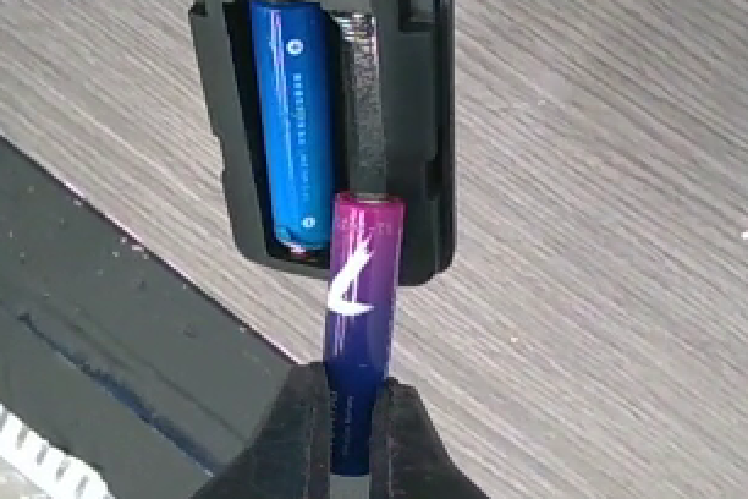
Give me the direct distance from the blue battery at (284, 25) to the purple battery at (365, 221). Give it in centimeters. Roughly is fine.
3 centimeters
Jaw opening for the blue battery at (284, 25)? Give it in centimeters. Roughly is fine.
1 centimeter
